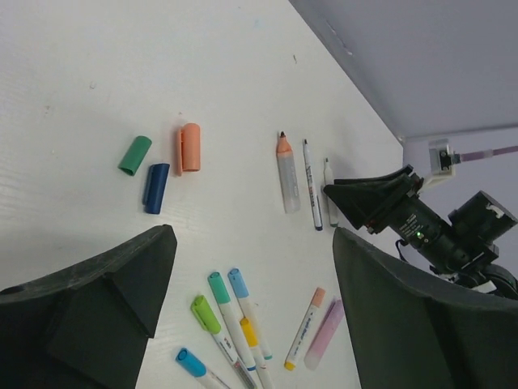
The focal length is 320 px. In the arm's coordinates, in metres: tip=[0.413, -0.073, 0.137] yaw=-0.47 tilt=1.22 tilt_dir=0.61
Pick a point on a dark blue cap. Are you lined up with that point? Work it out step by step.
Dark blue cap: at (157, 174)
Where the gripper would land if lowered vertically: (114, 228)
Error right in the image ~ 0.028 m
Error up in the image ~ 0.042 m
Image right, in the arm's axes = (cos(yaw), sin(yaw)) = (cos(-0.47), sin(-0.47)) = (0.892, -0.453)
Image up, in the arm's axes = (-sin(yaw), cos(yaw)) = (0.453, 0.892)
Move = error right * image right + error up * image up = 0.028 * (0.892, -0.453) + 0.042 * (0.453, 0.892) = (0.044, 0.025) m
Goal = tip + move = (0.413, -0.073) + (0.044, 0.025) = (0.457, -0.048) m
Length of the move = sqrt(0.044**2 + 0.025**2) = 0.051 m
Lined up (within 0.02 m)? 0.051 >= 0.02, so no
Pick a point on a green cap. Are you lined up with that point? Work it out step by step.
Green cap: at (200, 307)
Where the gripper would land if lowered vertically: (114, 228)
Error right in the image ~ 0.078 m
Error up in the image ~ -0.070 m
Image right, in the arm's axes = (cos(yaw), sin(yaw)) = (cos(-0.47), sin(-0.47)) = (0.892, -0.453)
Image up, in the arm's axes = (-sin(yaw), cos(yaw)) = (0.453, 0.892)
Move = error right * image right + error up * image up = 0.078 * (0.892, -0.453) + (-0.070) * (0.453, 0.892) = (0.038, -0.098) m
Goal = tip + move = (0.413, -0.073) + (0.038, -0.098) = (0.451, -0.171) m
Length of the move = sqrt(0.038**2 + (-0.098)**2) = 0.105 m
Lined up (within 0.02 m)? 0.105 >= 0.02, so no
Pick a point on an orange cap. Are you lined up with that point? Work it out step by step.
Orange cap: at (188, 137)
Where the gripper would land if lowered vertically: (114, 228)
Error right in the image ~ 0.049 m
Error up in the image ~ 0.075 m
Image right, in the arm's axes = (cos(yaw), sin(yaw)) = (cos(-0.47), sin(-0.47)) = (0.892, -0.453)
Image up, in the arm's axes = (-sin(yaw), cos(yaw)) = (0.453, 0.892)
Move = error right * image right + error up * image up = 0.049 * (0.892, -0.453) + 0.075 * (0.453, 0.892) = (0.078, 0.045) m
Goal = tip + move = (0.413, -0.073) + (0.078, 0.045) = (0.491, -0.028) m
Length of the move = sqrt(0.078**2 + 0.045**2) = 0.090 m
Lined up (within 0.02 m)? 0.090 >= 0.02, so no
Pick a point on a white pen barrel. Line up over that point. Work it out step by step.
White pen barrel: at (227, 311)
Where the gripper would land if lowered vertically: (114, 228)
Error right in the image ~ 0.116 m
Error up in the image ~ -0.082 m
Image right, in the arm's axes = (cos(yaw), sin(yaw)) = (cos(-0.47), sin(-0.47)) = (0.892, -0.453)
Image up, in the arm's axes = (-sin(yaw), cos(yaw)) = (0.453, 0.892)
Move = error right * image right + error up * image up = 0.116 * (0.892, -0.453) + (-0.082) * (0.453, 0.892) = (0.066, -0.126) m
Goal = tip + move = (0.413, -0.073) + (0.066, -0.126) = (0.479, -0.199) m
Length of the move = sqrt(0.066**2 + (-0.126)**2) = 0.142 m
Lined up already (within 0.02 m)? 0.142 >= 0.02, so no
